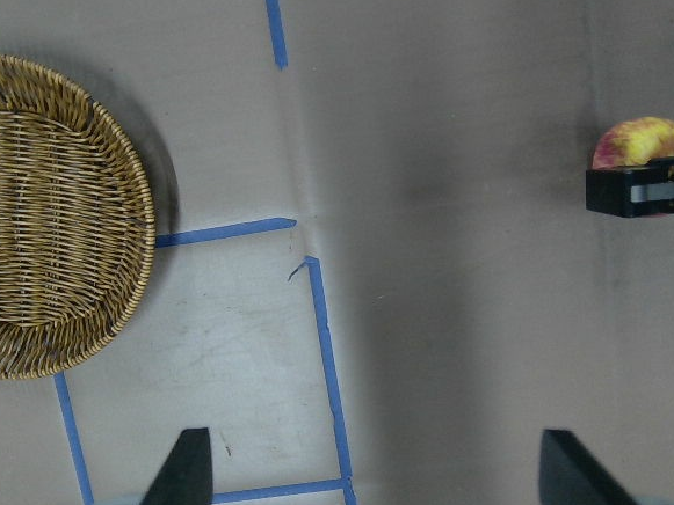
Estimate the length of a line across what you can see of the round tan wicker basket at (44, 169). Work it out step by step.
Physical span ≈ 23.3 cm
Edges: (49, 71), (49, 374)
Span in the image = 374 − 71 = 303 px
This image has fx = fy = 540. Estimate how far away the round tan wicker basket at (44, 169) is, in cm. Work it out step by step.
Distance from the camera = focal length × physical span / span in the image = 540 × 23.3 / 303 = 41.5 cm
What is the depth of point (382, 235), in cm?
44.0
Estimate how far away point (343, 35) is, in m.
0.42
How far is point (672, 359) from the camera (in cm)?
44.8
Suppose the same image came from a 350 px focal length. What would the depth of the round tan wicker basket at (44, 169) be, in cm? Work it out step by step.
Distance from the camera = focal length × physical span / span in the image = 350 × 23.3 / 303 = 26.9 cm
